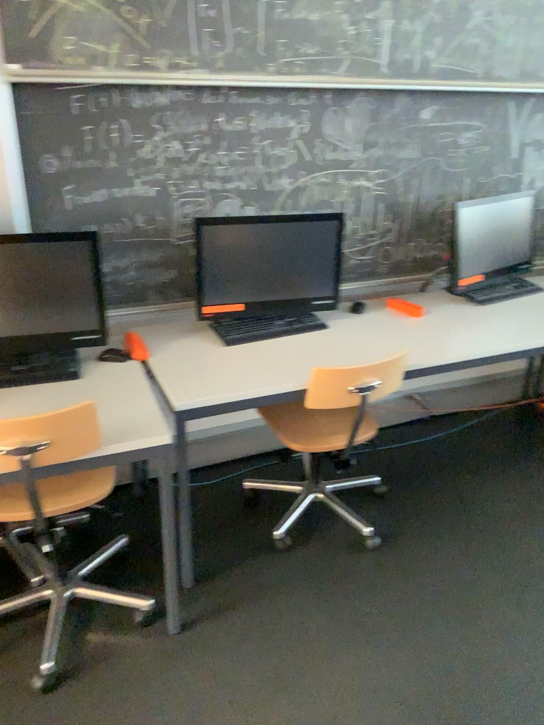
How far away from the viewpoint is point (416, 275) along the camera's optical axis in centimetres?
293

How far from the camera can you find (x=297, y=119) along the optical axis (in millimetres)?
2418

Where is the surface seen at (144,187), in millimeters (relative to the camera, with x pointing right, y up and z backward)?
(-481, 638, -2293)

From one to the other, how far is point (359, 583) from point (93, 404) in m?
1.12

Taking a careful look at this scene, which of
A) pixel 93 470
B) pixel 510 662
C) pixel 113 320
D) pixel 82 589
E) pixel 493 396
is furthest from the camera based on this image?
pixel 493 396

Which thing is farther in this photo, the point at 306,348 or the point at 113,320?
the point at 113,320

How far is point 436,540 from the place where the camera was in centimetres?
233

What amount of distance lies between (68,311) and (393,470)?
1627 mm

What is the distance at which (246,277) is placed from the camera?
7.56ft

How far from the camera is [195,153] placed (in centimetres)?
232

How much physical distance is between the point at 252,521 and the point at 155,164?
1447 millimetres

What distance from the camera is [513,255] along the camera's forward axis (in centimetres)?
282

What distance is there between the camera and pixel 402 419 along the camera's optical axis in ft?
10.6

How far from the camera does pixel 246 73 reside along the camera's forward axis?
7.12 feet

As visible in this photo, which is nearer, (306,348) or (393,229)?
(306,348)

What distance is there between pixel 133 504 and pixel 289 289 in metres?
1.11

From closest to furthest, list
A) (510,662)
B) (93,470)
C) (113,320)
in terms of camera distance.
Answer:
1. (93,470)
2. (510,662)
3. (113,320)

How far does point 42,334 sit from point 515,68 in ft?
7.39

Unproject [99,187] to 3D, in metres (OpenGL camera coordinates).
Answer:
(-0.64, 0.62, -2.23)

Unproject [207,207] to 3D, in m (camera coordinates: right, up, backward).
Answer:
(-0.26, 0.59, -2.42)

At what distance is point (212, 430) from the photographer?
9.75 feet

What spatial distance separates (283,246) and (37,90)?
3.29ft

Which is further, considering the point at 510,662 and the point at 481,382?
the point at 481,382
